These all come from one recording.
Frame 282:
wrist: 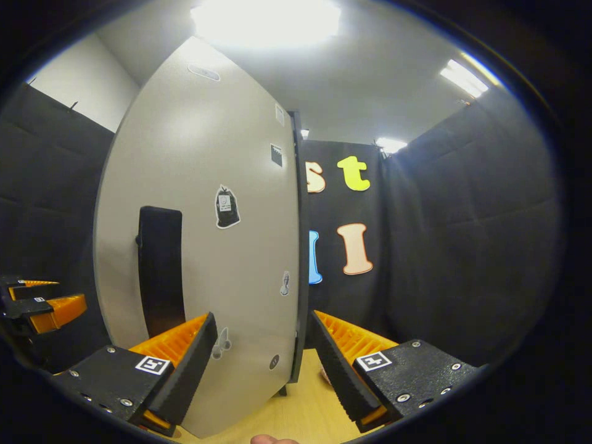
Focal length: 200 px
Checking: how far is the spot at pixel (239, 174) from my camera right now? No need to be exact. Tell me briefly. Roughly 24 centimetres from the viewpoint.
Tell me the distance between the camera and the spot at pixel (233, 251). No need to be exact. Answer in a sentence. The depth is 22 centimetres.
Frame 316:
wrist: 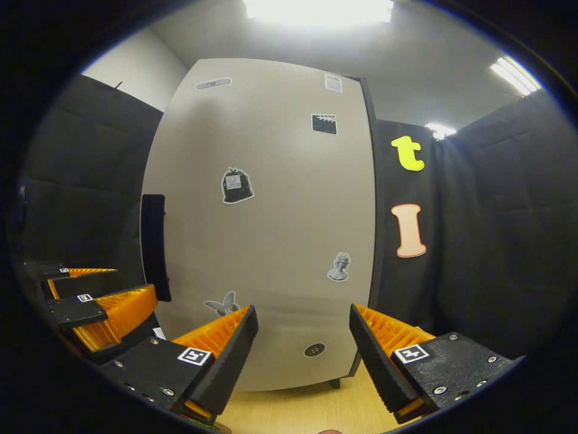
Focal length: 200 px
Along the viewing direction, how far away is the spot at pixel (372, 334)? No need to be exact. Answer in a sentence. It's roughly 9 centimetres from the lens.
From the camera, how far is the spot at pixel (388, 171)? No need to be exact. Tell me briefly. Estimated at 97 centimetres.
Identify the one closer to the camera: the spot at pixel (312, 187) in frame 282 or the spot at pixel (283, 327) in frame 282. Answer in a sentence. The spot at pixel (283, 327) in frame 282 sits closer.
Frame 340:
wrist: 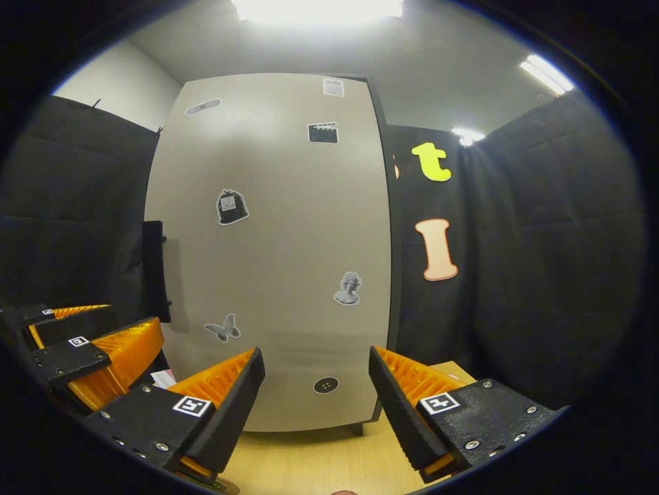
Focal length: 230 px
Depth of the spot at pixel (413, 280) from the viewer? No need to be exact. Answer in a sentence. Its depth is about 88 centimetres.
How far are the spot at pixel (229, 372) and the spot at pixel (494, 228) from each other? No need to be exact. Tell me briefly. About 112 centimetres.
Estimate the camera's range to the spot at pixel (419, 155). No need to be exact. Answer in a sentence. That's 106 centimetres.
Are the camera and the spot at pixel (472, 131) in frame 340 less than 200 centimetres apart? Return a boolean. True
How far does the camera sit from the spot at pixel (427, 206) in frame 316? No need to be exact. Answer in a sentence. It's 85 centimetres away.
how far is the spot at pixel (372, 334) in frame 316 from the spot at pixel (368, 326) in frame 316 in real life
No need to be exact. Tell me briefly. About 1 centimetre apart.
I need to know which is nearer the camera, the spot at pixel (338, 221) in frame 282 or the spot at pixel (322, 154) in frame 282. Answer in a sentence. That would be the spot at pixel (338, 221) in frame 282.
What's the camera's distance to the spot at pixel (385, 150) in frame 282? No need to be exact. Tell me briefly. Roughly 133 centimetres from the viewpoint.
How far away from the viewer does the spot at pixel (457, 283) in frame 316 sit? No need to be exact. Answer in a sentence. I'd estimate 61 centimetres.
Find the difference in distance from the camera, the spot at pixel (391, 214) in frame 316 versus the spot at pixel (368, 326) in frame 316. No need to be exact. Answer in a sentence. The spot at pixel (391, 214) in frame 316 is farther by 78 centimetres.
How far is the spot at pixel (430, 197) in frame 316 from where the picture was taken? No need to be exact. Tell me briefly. 86 centimetres.
